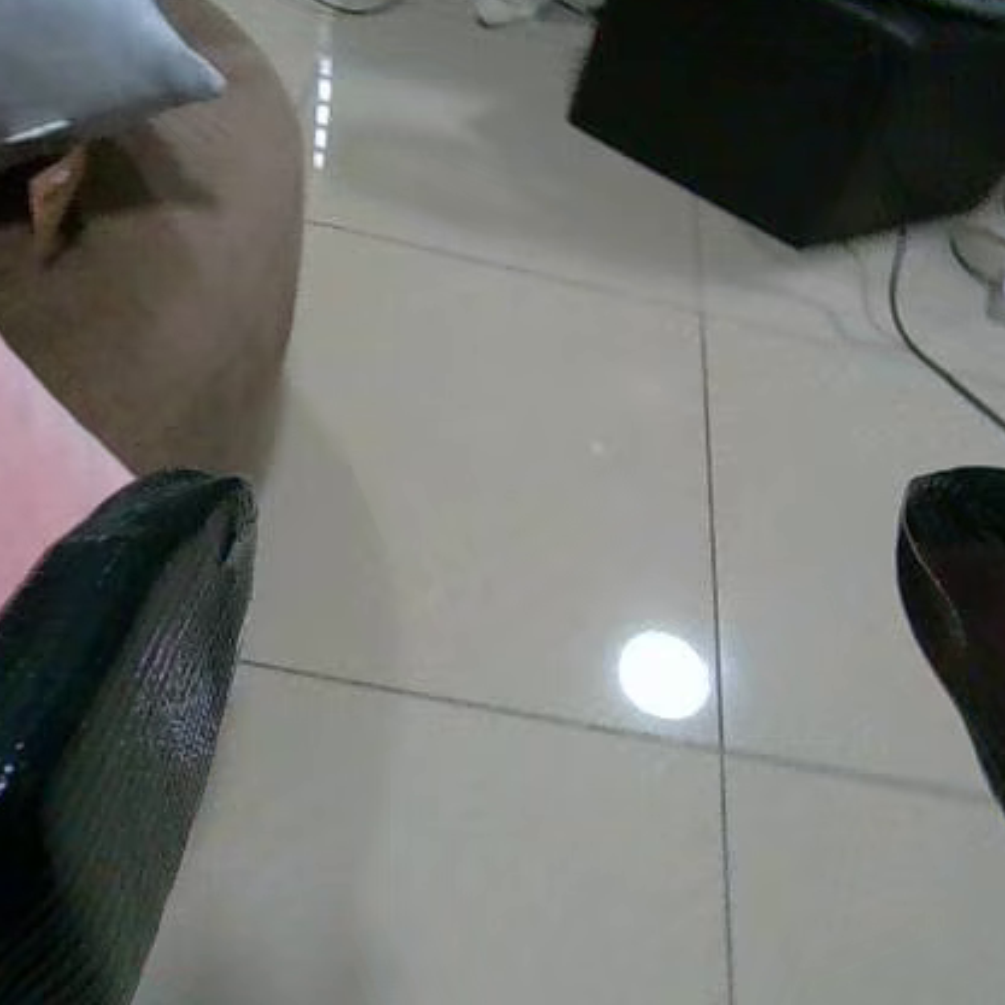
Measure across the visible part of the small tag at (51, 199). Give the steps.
Physical span ≈ 5.6 cm
Endpoints: (37, 255), (63, 157)
Span in pixels = √((63 - 37)² + (255 - 157)²) = 101 px
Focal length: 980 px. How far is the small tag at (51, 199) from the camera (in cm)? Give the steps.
Depth = focal length × physical span / span in pixels = 980 × 5.6 / 101 = 54.3 cm
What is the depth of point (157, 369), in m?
0.571
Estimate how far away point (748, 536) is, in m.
1.026
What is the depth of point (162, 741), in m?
0.076
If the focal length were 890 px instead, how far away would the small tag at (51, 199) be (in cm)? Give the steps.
Depth = focal length × physical span / span in pixels = 890 × 5.6 / 101 = 49.3 cm
